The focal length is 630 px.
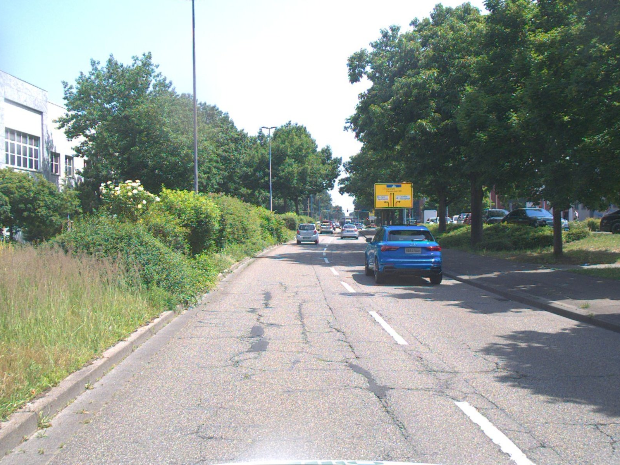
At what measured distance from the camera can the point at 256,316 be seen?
10575mm

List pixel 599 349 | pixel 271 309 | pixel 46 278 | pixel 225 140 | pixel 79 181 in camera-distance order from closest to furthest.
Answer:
1. pixel 46 278
2. pixel 599 349
3. pixel 271 309
4. pixel 79 181
5. pixel 225 140

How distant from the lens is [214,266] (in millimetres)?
18285

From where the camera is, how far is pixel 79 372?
19.1 ft

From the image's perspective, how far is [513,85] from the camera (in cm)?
2243

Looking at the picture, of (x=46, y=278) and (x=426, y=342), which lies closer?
(x=46, y=278)

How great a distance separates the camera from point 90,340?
6.73m

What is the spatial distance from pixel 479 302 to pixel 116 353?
8350mm

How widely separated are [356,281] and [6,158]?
42074 millimetres

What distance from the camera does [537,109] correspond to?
16.5 metres

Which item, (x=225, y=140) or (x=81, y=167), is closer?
(x=81, y=167)

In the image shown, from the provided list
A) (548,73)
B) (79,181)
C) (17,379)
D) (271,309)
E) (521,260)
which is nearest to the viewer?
(17,379)

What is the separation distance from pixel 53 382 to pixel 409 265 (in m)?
11.7

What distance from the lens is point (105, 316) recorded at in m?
7.67

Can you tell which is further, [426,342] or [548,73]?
[548,73]

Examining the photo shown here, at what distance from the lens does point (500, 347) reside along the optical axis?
26.6ft

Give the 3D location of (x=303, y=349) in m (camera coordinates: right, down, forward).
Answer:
(-0.08, 1.38, 7.75)

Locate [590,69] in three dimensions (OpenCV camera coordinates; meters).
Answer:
(6.14, -3.40, 13.78)

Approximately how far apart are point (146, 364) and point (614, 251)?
20.5 meters

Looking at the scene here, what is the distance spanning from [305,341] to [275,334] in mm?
636

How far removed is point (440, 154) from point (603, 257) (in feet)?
48.5

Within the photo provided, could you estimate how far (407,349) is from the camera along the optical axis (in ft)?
25.8

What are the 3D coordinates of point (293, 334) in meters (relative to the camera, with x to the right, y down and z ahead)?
(-0.23, 1.37, 8.83)
